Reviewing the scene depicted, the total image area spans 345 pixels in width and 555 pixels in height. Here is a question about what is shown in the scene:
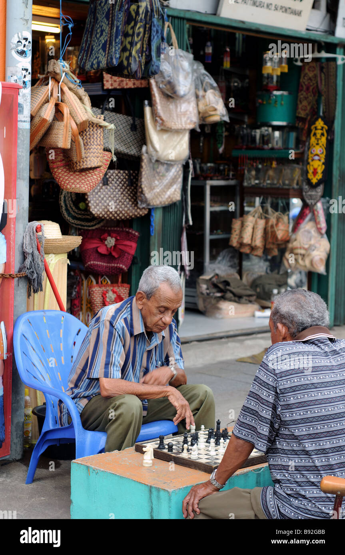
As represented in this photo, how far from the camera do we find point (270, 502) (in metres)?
5.72

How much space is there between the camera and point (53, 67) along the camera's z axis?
10102mm

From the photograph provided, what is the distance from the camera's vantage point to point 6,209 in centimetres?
855

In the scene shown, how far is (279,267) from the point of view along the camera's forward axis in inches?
729

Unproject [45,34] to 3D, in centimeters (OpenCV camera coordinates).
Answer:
(-114, -219, 1368)

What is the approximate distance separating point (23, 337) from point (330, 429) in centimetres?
332

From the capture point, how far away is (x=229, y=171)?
1820cm

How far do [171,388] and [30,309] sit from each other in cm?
198

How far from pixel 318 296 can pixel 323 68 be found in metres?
10.6

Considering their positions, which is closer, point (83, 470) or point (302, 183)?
point (83, 470)

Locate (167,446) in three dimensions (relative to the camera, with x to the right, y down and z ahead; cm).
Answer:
(-2, 76, 675)

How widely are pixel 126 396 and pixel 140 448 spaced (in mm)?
727

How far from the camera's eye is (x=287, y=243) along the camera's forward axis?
17.2m

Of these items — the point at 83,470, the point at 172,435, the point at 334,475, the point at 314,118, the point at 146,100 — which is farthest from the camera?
the point at 314,118

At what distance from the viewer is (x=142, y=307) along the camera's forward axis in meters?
7.68

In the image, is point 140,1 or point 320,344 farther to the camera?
point 140,1

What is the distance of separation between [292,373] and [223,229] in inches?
513

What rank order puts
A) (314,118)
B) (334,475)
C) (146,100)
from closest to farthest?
(334,475)
(146,100)
(314,118)

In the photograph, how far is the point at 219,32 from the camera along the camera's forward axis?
58.6ft

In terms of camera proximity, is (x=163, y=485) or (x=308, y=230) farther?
(x=308, y=230)

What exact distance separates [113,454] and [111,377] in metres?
0.83

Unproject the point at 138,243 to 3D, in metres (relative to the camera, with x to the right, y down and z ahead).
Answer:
(-0.30, -0.30, 13.39)

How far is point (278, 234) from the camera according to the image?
17000 millimetres
